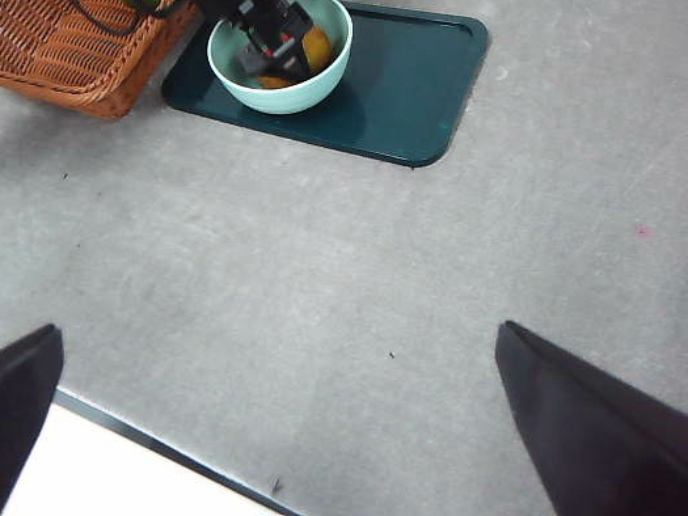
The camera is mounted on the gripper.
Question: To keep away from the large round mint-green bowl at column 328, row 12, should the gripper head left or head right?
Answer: left

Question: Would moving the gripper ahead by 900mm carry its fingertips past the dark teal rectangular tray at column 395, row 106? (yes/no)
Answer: yes

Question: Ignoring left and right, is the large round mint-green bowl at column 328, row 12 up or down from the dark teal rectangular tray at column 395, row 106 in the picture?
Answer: up

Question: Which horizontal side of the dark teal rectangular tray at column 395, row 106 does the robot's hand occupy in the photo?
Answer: left

